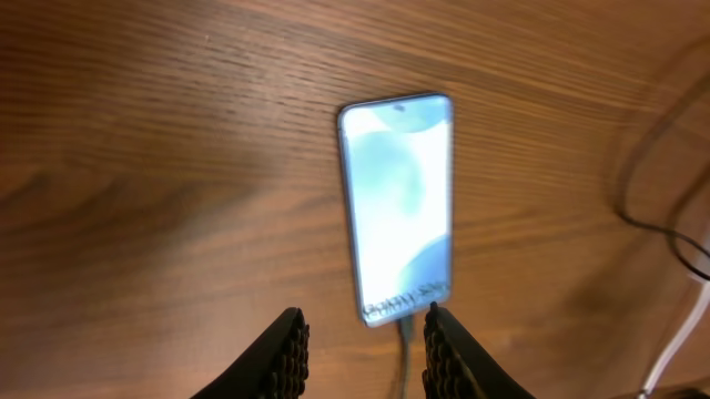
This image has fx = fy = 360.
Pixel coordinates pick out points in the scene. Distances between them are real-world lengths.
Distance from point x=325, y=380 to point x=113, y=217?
18.6 cm.
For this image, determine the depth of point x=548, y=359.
39.1 cm.
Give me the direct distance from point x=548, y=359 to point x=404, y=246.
27.0 cm.
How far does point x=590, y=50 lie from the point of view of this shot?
26.9 cm.
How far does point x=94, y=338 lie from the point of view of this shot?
19.5 cm.
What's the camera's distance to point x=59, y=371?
19.4 cm.
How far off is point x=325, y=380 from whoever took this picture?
27.1 cm.
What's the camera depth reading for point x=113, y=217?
17.9 cm.
